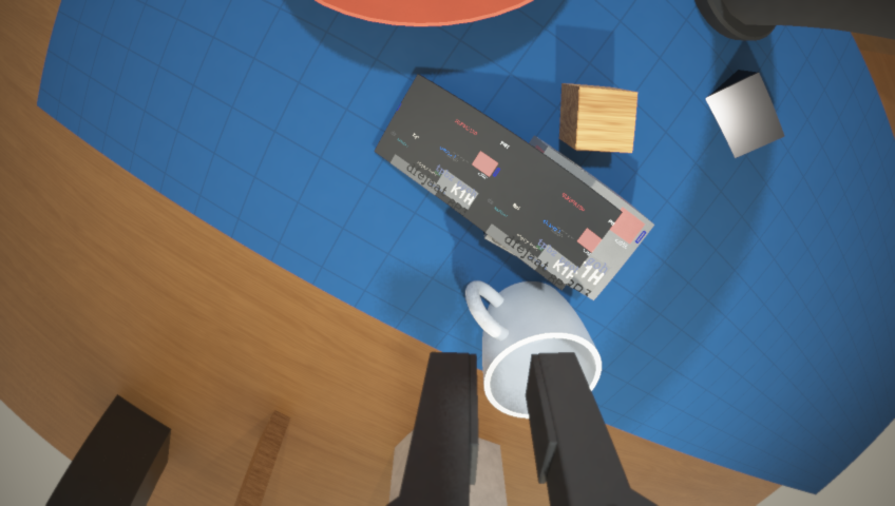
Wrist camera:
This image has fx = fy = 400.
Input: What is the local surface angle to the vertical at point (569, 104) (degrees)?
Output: 0 deg
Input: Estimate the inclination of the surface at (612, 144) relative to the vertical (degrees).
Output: 89 deg
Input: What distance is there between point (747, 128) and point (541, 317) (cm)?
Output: 23.7 cm
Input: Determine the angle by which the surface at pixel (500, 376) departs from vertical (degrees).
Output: 4 deg
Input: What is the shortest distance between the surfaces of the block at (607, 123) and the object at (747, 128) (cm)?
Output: 8.5 cm
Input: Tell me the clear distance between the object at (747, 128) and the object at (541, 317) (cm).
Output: 19.8 cm
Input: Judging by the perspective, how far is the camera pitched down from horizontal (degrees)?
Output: 63 deg
